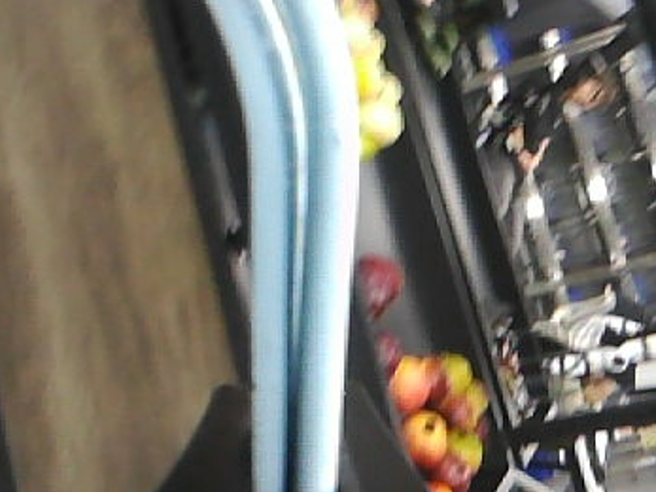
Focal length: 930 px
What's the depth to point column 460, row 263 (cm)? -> 179.2 cm
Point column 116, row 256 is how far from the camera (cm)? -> 138.7 cm
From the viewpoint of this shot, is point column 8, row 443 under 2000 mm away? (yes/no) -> Yes
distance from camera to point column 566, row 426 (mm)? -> 1788 mm
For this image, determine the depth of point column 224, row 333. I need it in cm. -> 134.4 cm
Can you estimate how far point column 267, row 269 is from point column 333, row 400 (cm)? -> 2.0 cm
